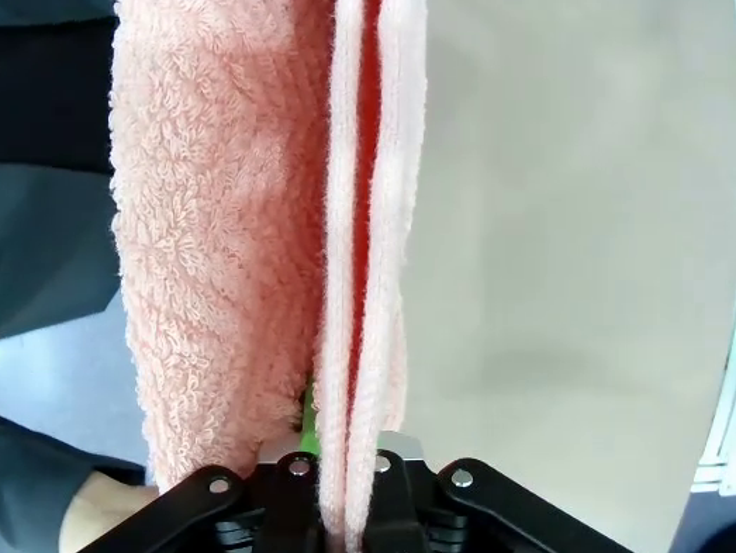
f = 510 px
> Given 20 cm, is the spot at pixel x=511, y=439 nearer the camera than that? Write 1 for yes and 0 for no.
0
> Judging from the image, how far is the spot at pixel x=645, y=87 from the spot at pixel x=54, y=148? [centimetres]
About 50.7 cm
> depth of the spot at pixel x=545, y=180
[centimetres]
About 41.3 cm
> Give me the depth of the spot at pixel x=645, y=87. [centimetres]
About 37.9 cm
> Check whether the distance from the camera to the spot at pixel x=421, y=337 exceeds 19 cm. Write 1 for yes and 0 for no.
1
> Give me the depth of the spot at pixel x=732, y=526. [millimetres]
About 1349 mm
